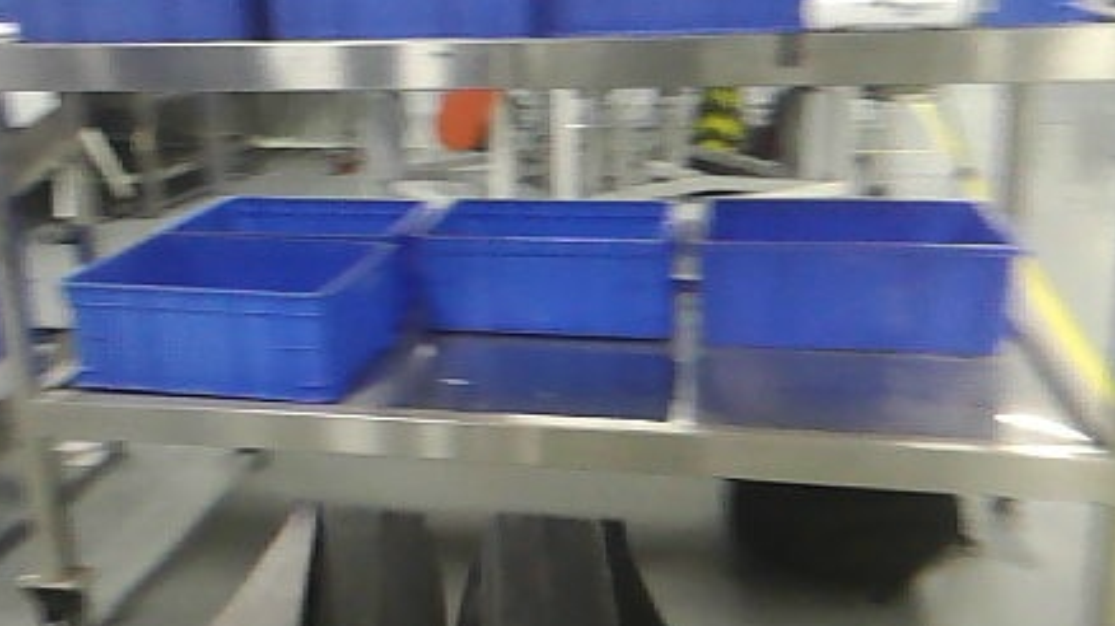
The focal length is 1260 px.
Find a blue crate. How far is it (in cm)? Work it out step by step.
Location: (800, 276)
Endpoints: (703, 274), (1008, 279)
Apparent size = √((1008 − 703)² + (279 − 274)²) = 305 px
True size ≈ 41.3 cm
Depth = focal length × true size ÷ apparent size = 1260 × 41.3 ÷ 305 = 170.6 cm
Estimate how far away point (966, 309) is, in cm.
177.8
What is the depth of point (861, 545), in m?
1.89
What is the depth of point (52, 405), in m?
1.76
